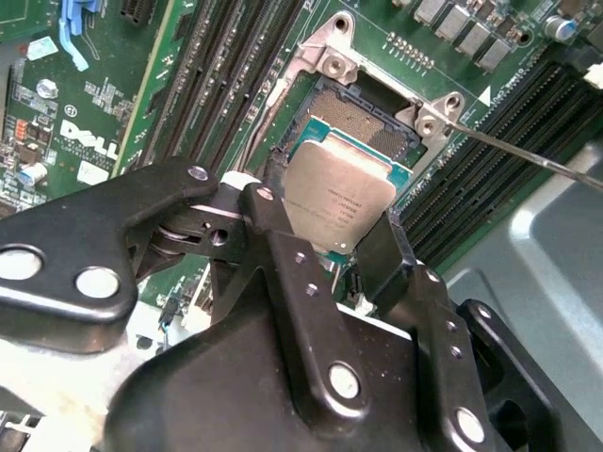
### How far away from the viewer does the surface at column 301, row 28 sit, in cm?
13.9 cm

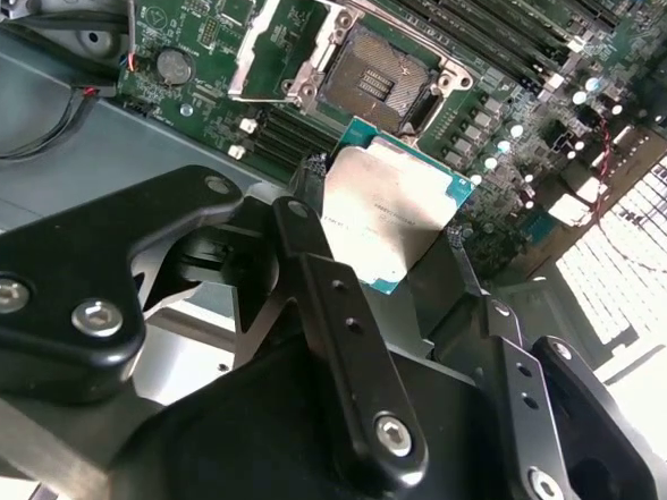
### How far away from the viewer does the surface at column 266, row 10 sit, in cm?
20.4 cm

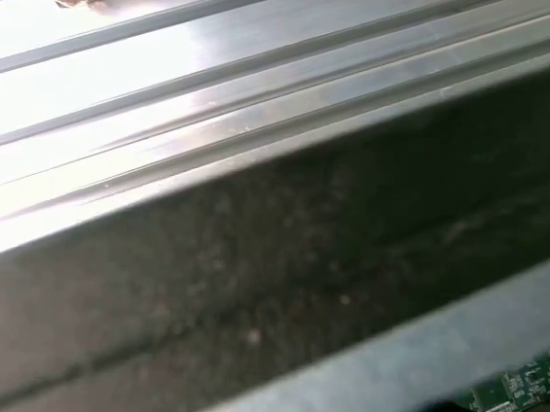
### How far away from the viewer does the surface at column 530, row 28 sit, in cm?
22.0 cm

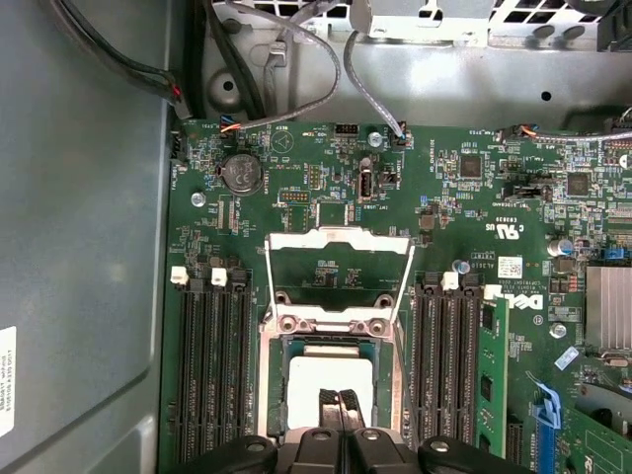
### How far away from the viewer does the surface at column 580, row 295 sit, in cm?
20.7 cm

